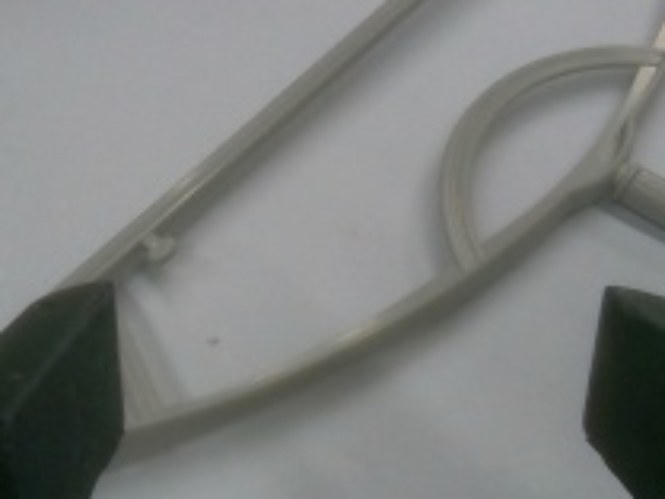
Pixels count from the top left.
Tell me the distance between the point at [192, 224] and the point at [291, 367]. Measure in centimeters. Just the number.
6.5
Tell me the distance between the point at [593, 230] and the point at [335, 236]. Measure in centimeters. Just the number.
7.9
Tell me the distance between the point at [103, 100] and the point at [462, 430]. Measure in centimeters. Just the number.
18.0
